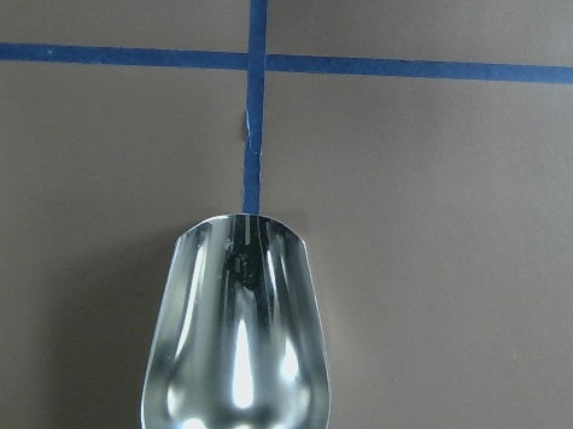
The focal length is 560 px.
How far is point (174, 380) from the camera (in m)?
0.296
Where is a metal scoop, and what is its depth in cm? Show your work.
Pixel: (238, 388)
Endpoints: (152, 346), (323, 346)
Apparent span = 323 - 152 = 171 px
Real span ≈ 9.2 cm
Depth = focal length × real span / apparent span = 560 × 9.2 / 171 = 30.1 cm
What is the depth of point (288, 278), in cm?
31.8
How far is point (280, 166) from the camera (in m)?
0.328
